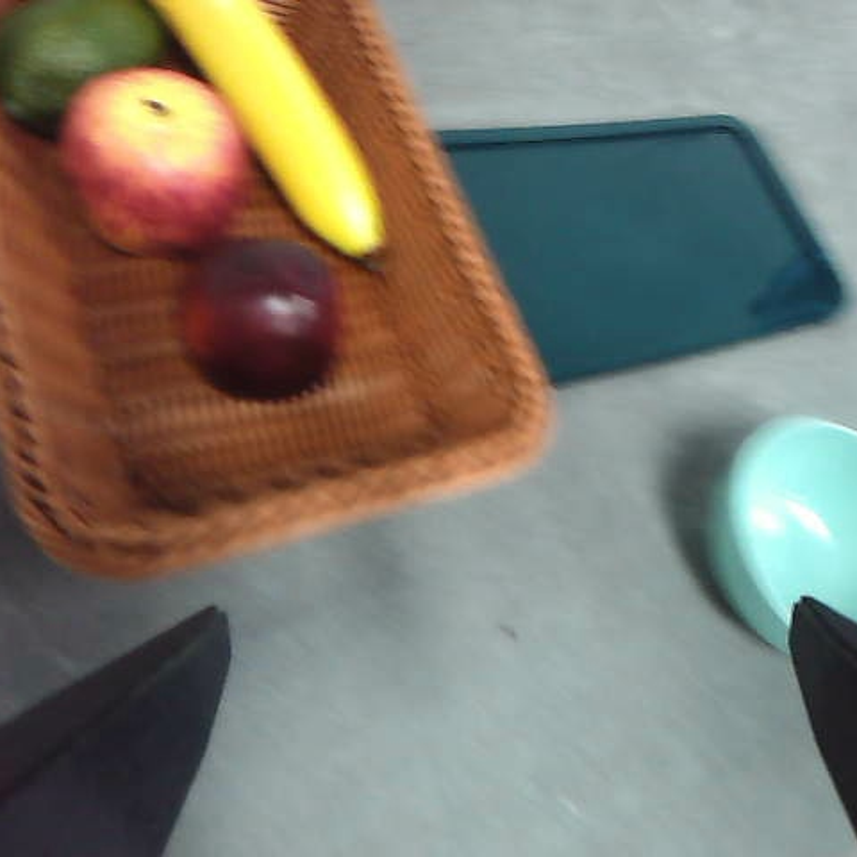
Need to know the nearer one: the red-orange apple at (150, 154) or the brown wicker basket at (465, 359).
The red-orange apple is nearer.
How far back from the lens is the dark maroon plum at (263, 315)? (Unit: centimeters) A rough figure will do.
31 cm or so.
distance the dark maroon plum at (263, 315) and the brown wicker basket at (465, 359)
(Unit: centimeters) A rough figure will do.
~9 cm
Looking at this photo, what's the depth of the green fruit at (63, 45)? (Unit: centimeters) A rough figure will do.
Looks like 33 cm.
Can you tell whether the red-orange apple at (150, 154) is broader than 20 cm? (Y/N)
N.
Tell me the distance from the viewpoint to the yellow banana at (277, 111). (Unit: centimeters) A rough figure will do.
It's 36 cm away.
